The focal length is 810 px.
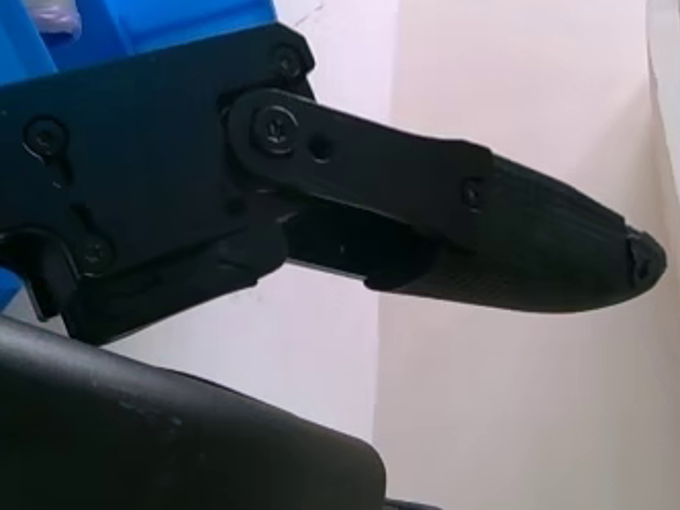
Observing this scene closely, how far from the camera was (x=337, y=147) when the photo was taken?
9.1cm

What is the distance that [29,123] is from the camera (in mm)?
78

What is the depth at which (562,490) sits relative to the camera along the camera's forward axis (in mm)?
428

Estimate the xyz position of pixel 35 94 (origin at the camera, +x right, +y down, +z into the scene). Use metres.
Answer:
(-0.030, -0.016, 0.078)

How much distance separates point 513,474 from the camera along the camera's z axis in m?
0.441

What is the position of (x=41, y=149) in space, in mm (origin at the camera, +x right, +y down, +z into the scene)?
(-29, -10, 78)

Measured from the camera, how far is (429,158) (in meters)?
0.096

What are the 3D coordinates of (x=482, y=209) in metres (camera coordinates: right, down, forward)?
(0.018, -0.006, 0.099)

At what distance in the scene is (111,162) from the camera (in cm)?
8.0

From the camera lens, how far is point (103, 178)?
8.0cm

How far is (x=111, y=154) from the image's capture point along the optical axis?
0.080m

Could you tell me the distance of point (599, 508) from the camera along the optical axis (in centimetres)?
41.6
